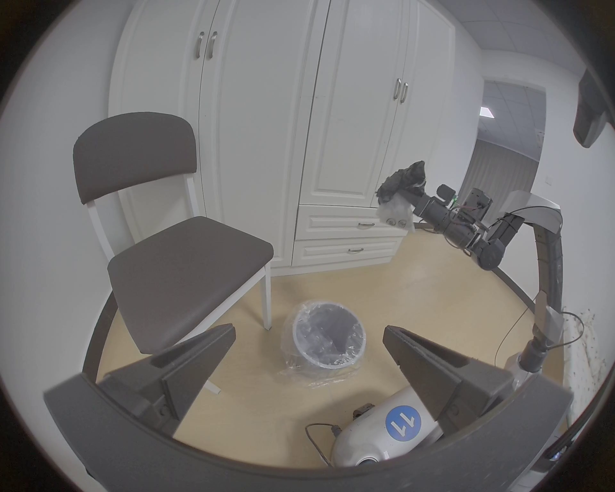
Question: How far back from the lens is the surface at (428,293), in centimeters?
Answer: 98.8

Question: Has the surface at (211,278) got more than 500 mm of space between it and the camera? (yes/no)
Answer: no

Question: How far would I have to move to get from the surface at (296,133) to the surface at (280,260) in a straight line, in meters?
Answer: 0.617

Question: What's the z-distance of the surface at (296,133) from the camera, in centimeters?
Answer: 55.1

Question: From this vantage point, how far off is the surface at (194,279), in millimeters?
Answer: 312

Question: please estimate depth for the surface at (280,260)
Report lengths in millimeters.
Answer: 889

